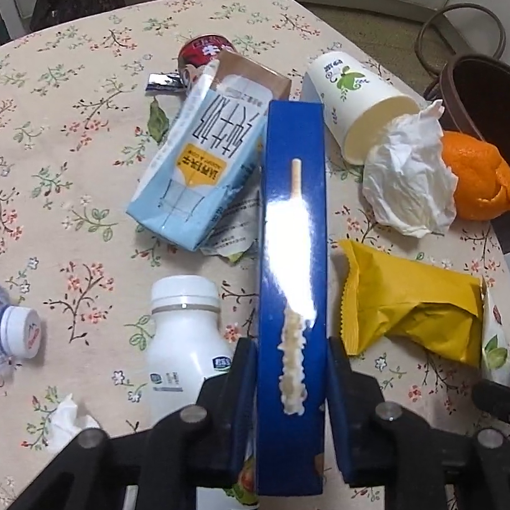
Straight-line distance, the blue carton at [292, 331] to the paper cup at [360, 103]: 0.171 m.
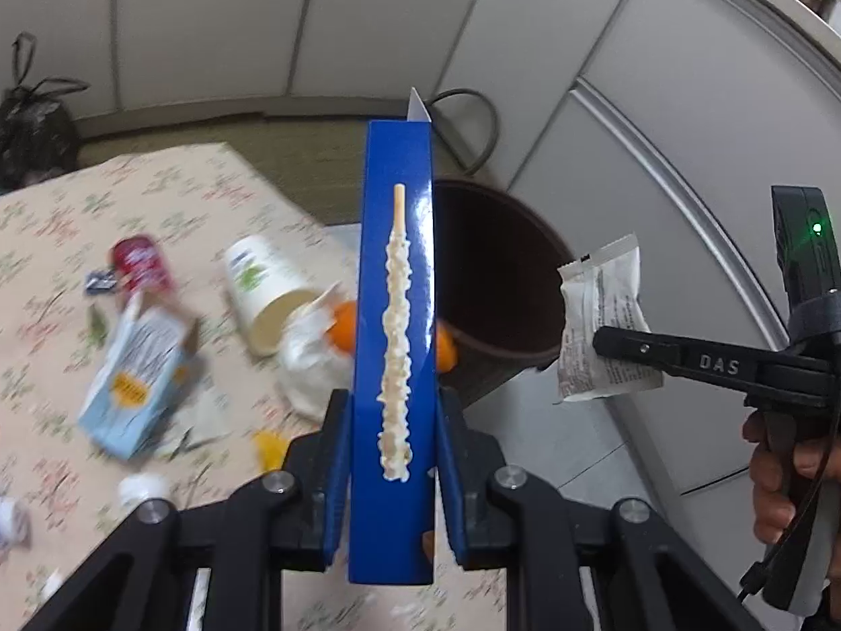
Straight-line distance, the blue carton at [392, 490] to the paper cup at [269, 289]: 0.222 m.
